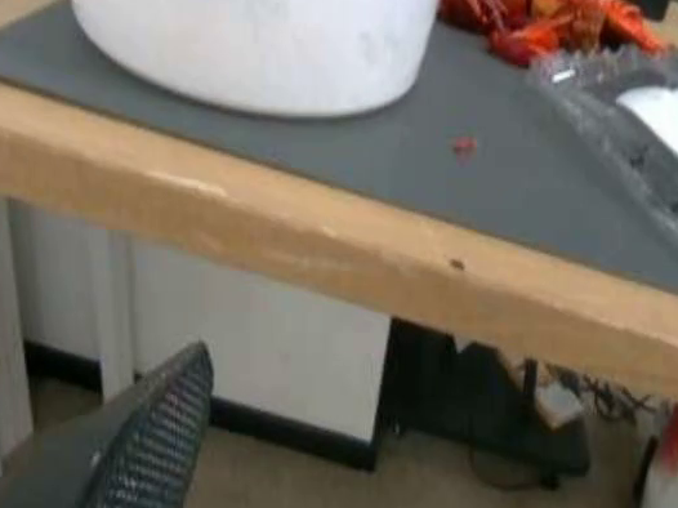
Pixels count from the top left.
> Distance of the spot at pixel 598,488 from the lens? A rough figure will do. Tell me briefly.
About 1252 mm.
> What's the distance from my viewpoint to the spot at pixel 253,302? A rough figure will do. Tell me briefly.
1121 mm from the camera.
> Let me know the depth of the spot at pixel 288,43. A rough figure will do. Tell me briefly.
The spot at pixel 288,43 sits about 275 mm away.
